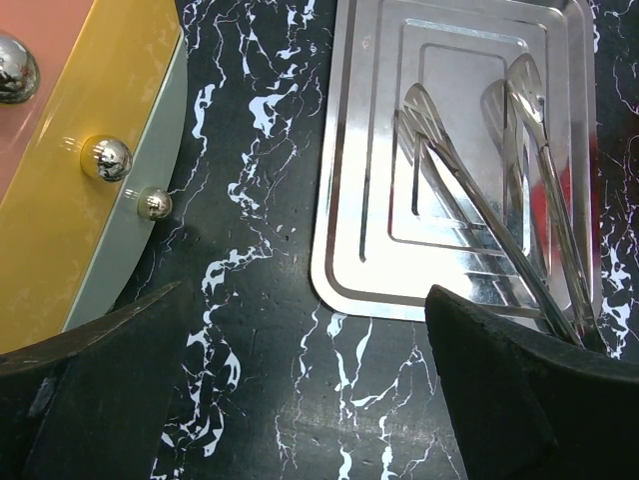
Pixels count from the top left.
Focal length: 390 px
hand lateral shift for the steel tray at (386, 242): 65 millimetres to the right
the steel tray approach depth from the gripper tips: 136 millimetres
